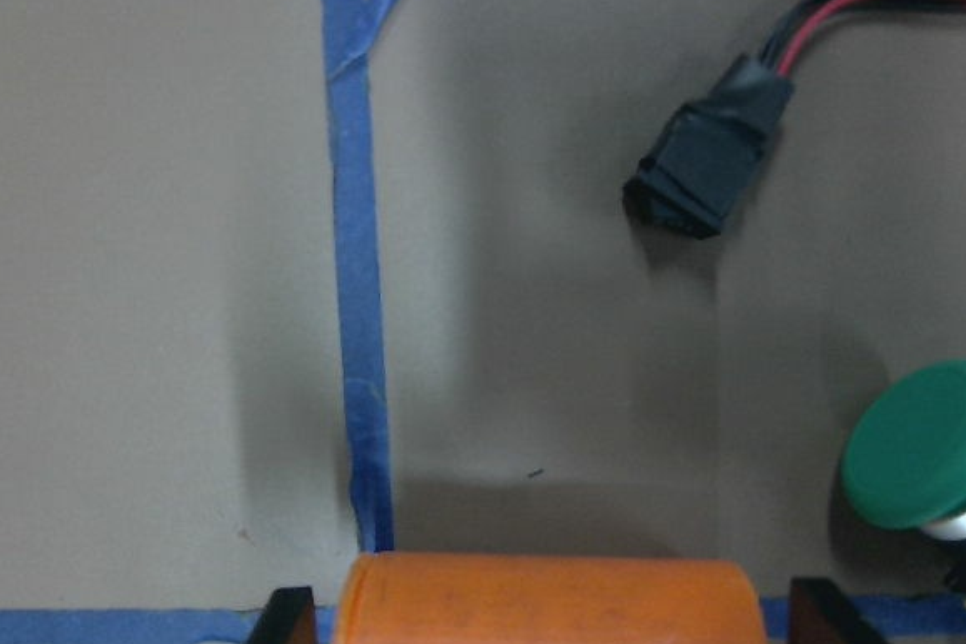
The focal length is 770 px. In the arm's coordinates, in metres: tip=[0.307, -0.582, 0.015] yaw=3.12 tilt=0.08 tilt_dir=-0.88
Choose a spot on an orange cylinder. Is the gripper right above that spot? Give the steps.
Orange cylinder: pixel (444, 636)
Where the gripper would land: (545, 600)
Error right in the image: about -0.018 m
Error up in the image: about 0.006 m, after correcting for the viewing angle (in raw pixels, the point is below the landing spot)
Image right, in the arm's axes = (cos(yaw), sin(yaw)) = (cos(3.12), sin(3.12)) = (-1.000, 0.022)
Image up, in the arm's axes = (-sin(yaw), cos(yaw)) = (-0.022, -1.000)
Move = error right * image right + error up * image up = -0.018 * (-1.000, 0.022) + 0.006 * (-0.022, -1.000) = (0.018, -0.006) m
New position = tip + move = (0.307, -0.582) + (0.018, -0.006) = (0.325, -0.588) m
Distance to move = sqrt(0.018^2 + (-0.006)^2) = 0.019 m
Lined up (within 0.02 m)? 0.019 < 0.02, so yes
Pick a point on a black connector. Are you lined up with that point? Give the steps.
Black connector: pixel (704, 161)
Where the gripper would land: (545, 600)
Error right in the image: about 0.034 m
Error up in the image: about 0.090 m
Image right, in the arm's axes = (cos(yaw), sin(yaw)) = (cos(3.12), sin(3.12)) = (-1.000, 0.022)
Image up, in the arm's axes = (-sin(yaw), cos(yaw)) = (-0.022, -1.000)
Move = error right * image right + error up * image up = 0.034 * (-1.000, 0.022) + 0.090 * (-0.022, -1.000) = (-0.036, -0.089) m
New position = tip + move = (0.307, -0.582) + (-0.036, -0.089) = (0.271, -0.671) m
Distance to move = sqrt((-0.036)^2 + (-0.089)^2) = 0.096 m
Lined up (within 0.02 m)? 0.096 >= 0.02, so no
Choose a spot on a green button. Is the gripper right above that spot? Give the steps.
Green button: pixel (926, 452)
Where the gripper would land: (545, 600)
Error right in the image: about 0.073 m
Error up in the image: about 0.032 m
Image right, in the arm's axes = (cos(yaw), sin(yaw)) = (cos(3.12), sin(3.12)) = (-1.000, 0.022)
Image up, in the arm's axes = (-sin(yaw), cos(yaw)) = (-0.022, -1.000)
Move = error right * image right + error up * image up = 0.073 * (-1.000, 0.022) + 0.032 * (-0.022, -1.000) = (-0.074, -0.030) m
New position = tip + move = (0.307, -0.582) + (-0.074, -0.030) = (0.233, -0.612) m
Distance to move = sqrt((-0.074)^2 + (-0.030)^2) = 0.080 m
Lined up (within 0.02 m)? 0.080 >= 0.02, so no
